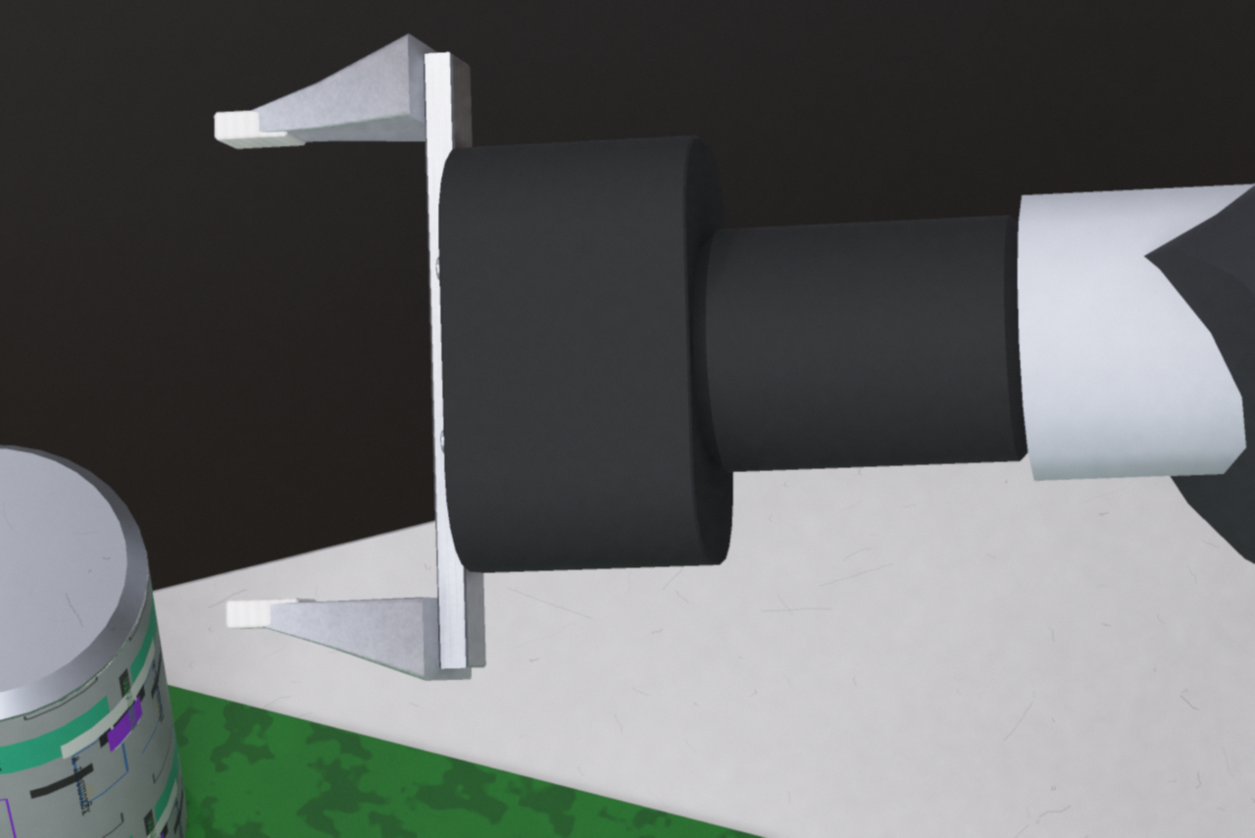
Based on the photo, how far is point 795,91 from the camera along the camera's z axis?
1322mm

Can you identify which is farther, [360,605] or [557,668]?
[557,668]

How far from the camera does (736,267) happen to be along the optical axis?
795mm

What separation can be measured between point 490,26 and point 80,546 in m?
0.398

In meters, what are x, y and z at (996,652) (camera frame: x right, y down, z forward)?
(0.091, 0.058, 1.010)

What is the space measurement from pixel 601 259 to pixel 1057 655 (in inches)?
10.23

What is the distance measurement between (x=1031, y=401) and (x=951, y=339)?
0.064 feet

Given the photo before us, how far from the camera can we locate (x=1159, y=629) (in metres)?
1.014

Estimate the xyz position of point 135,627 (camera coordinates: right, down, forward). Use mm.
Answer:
(-107, 45, 886)

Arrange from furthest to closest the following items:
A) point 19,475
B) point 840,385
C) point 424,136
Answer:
1. point 19,475
2. point 424,136
3. point 840,385

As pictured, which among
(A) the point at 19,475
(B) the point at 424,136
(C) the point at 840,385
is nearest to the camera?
(C) the point at 840,385

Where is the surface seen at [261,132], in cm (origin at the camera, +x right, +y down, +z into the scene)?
(-7.4, -5.8, 82.5)

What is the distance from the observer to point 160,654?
36.09 inches

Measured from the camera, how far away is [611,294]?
792mm

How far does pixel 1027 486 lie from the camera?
1041mm

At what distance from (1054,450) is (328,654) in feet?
0.912

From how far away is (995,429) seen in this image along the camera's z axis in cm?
78.8

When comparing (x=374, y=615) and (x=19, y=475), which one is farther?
(x=19, y=475)

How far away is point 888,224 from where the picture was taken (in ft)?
2.629

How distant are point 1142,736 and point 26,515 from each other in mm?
281

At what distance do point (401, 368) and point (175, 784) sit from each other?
436 mm

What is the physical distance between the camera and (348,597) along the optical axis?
1.020 m

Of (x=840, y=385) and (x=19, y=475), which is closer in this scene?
(x=840, y=385)
